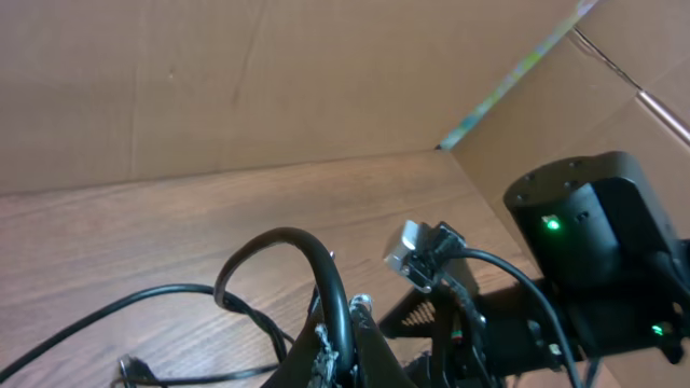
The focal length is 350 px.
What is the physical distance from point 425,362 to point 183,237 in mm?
480

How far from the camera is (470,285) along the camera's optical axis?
10.73 inches

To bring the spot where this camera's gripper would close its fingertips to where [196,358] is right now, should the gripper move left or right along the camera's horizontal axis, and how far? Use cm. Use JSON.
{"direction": "left", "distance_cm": 20.8}

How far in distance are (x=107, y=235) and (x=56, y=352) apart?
0.167 metres

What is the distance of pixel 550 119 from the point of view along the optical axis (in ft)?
2.956

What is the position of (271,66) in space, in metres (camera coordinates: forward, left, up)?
(0.534, 0.115, 0.197)

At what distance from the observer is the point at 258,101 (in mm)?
583

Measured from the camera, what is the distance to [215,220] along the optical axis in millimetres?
620

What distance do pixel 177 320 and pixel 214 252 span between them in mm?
121

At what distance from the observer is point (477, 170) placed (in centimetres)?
108.1

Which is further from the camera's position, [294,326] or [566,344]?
[294,326]

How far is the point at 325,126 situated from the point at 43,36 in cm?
45.5

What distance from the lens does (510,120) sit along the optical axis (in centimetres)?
98.2

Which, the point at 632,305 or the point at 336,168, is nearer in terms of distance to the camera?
the point at 632,305

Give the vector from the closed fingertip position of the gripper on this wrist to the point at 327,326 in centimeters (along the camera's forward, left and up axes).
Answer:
(-1.8, 0.3, 0.5)

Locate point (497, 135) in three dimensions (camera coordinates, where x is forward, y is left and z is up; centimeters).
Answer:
(101.6, -44.0, 17.4)

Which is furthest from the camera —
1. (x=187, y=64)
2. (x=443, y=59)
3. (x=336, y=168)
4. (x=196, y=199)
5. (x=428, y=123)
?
(x=428, y=123)

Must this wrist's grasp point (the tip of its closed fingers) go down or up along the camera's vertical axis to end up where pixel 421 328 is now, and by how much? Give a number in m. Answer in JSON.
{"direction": "down", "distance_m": 0.087}

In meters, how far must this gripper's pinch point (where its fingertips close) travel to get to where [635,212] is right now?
0.183

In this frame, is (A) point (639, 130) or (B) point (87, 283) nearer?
(B) point (87, 283)

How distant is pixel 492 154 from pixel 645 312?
89.4cm

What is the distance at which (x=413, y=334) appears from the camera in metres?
0.324

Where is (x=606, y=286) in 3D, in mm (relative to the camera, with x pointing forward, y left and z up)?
(207, -155, -54)

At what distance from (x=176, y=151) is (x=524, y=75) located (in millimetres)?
878

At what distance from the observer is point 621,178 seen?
0.183 m

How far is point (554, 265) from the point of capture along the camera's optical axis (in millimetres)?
216

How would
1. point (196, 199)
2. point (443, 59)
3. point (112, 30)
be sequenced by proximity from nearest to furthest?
point (112, 30) → point (196, 199) → point (443, 59)
